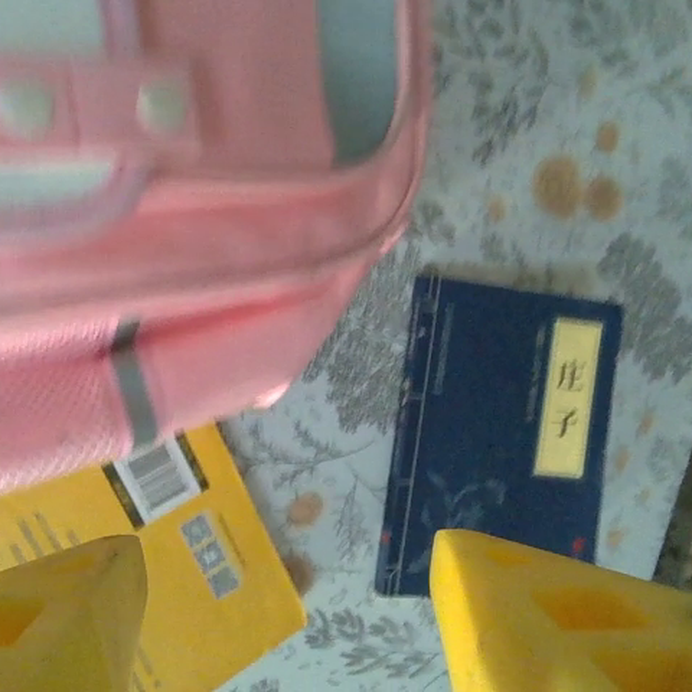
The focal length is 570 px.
Q: If the barcode were shoved to the left across the picture, would it head toward the middle or the edge?
A: the edge
Q: Cropping away the half of the image without the barcode, which half would be kept, right or left?
A: left
